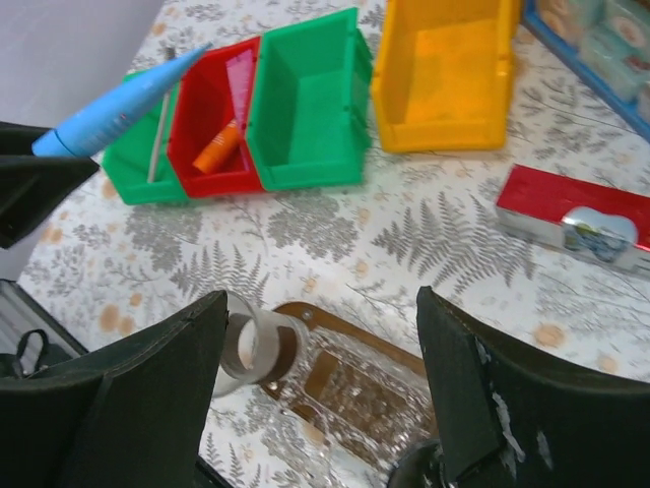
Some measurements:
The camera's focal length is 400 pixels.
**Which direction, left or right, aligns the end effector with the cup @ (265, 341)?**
Left

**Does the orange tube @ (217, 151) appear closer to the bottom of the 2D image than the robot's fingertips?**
No

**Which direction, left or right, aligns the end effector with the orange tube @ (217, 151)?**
Left

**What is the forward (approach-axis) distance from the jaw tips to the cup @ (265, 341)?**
63 millimetres

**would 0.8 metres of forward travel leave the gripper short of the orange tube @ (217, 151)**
No

